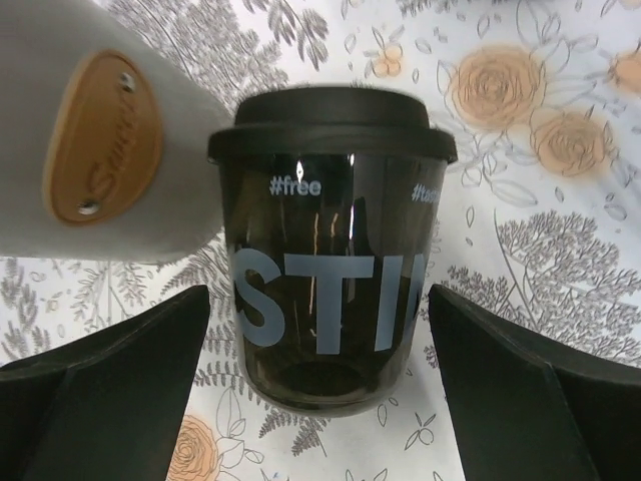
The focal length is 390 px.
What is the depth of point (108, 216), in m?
0.140
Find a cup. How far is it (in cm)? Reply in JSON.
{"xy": [333, 170], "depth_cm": 10.4}
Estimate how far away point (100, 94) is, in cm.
11.8
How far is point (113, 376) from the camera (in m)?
0.082
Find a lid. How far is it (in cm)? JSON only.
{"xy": [305, 119], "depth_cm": 11.0}
